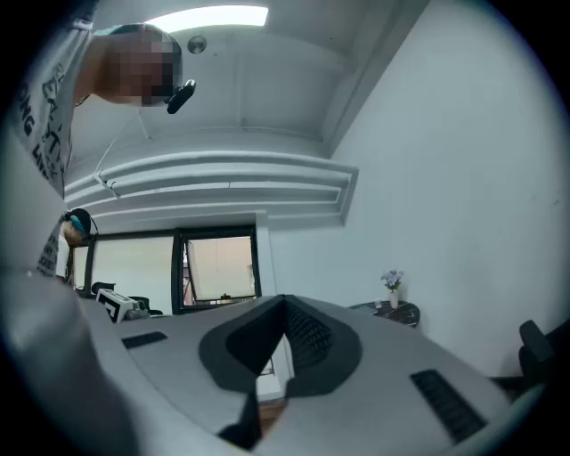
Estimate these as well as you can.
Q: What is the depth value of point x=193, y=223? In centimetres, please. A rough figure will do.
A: 131 cm
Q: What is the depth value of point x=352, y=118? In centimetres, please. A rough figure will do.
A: 120 cm
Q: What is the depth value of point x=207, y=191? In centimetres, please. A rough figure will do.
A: 125 cm
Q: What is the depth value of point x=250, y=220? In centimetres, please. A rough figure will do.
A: 145 cm
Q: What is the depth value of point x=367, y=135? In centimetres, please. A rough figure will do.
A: 106 cm
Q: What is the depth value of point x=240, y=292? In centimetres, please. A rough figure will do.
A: 148 cm
